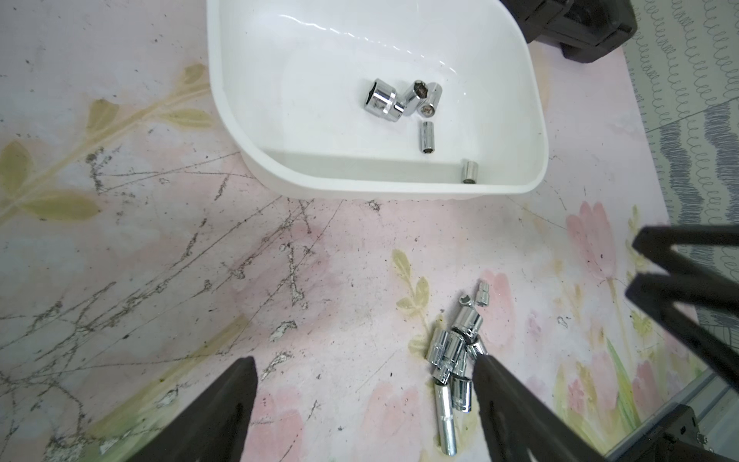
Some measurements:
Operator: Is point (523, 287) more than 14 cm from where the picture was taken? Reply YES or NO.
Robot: YES
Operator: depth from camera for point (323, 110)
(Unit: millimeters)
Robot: 212 mm
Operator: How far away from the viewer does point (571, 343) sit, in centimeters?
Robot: 28.9 cm
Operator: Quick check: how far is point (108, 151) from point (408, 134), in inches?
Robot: 8.5 in
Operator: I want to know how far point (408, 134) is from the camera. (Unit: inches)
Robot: 9.6 in
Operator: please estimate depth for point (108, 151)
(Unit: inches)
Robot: 6.0 in
